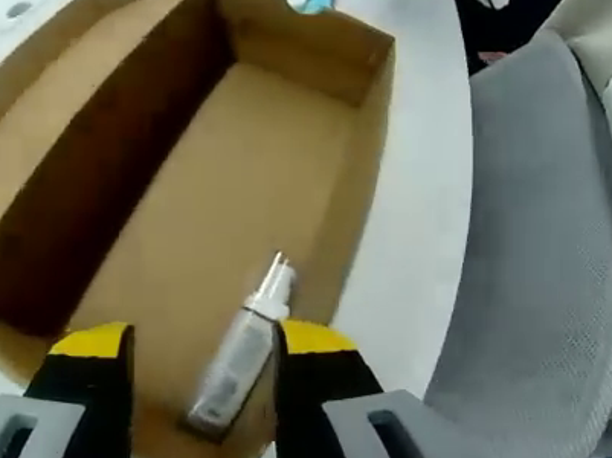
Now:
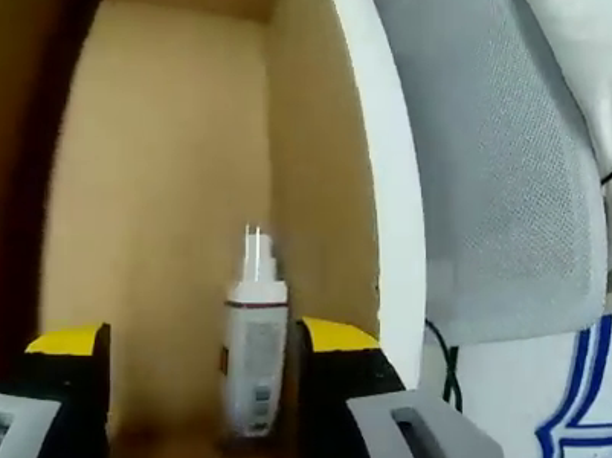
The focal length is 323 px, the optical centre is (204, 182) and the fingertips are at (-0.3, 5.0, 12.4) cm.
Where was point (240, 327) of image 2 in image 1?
[239, 330]
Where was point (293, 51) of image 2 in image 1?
[364, 138]
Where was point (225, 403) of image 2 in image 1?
[198, 389]
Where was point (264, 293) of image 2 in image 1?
[270, 310]
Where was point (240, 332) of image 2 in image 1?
[237, 333]
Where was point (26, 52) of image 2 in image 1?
[163, 86]
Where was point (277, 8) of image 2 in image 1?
[366, 98]
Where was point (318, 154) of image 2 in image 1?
[344, 214]
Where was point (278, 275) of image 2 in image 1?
[288, 302]
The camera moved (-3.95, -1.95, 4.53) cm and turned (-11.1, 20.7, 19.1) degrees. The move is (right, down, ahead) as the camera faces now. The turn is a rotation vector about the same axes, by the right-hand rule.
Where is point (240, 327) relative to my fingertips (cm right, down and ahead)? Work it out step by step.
Match in image 1: (239, 330)
Lens distortion: significant, but it mostly cancels in the depth
Corrected for the turn = (239, 330) rotated by (11.1, -20.7, -19.1) degrees = (158, 261)
Disparity in x = 158 - 240 = -82 px
Pixels from centre = 158 - 204 = -46 px
Depth = (focal length · move right - pixels from centre · move ahead) / disparity = (323 · (-3.95) - (-46) · 4.53) / (-82) = (-1275.85 - (-208.38)) / (-82) = -1067.47 / (-82) = 13.0 cm
Right of the camera ≈ 1.6 cm
Down from the camera ≈ 6.3 cm
From the fingertips = (right, down, depth) - fingertips = (1.6, 6.3, 13.0) - (-0.3, 5.0, 12.4) = (1.9, 1.3, 0.6) cm
If I closed now, would that point be between the fingertips? maybe
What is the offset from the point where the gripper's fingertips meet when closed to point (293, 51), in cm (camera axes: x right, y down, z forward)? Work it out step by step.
Match in image 1: (364, 138)
Lens distortion: too large to triangulate
Depth by eye ≈ 17.1 cm
Right of the camera ≈ 5.2 cm
Down from the camera ≈ -7.6 cm
From the fingertips = (right, down, depth) - fingertips = (5.2, -7.6, 17.1) - (-0.3, 5.0, 12.4) = (5.5, -12.6, 4.7) cm
If I closed now, would that point be between the fingertips? no
